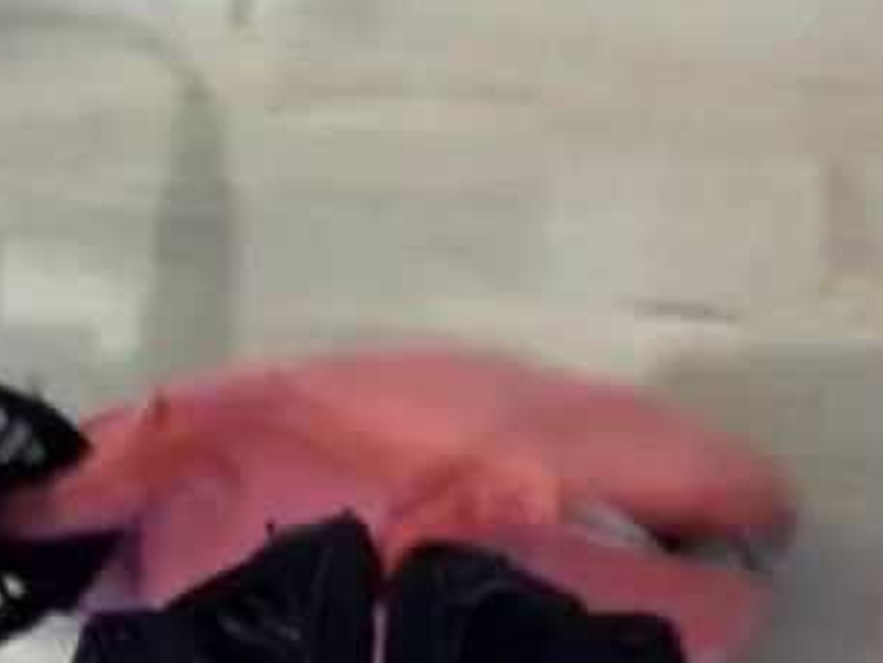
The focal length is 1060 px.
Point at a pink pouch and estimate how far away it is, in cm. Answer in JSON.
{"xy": [609, 455], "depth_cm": 25.8}
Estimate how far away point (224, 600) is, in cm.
16.0
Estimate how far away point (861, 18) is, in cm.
29.5
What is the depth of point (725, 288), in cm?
30.4
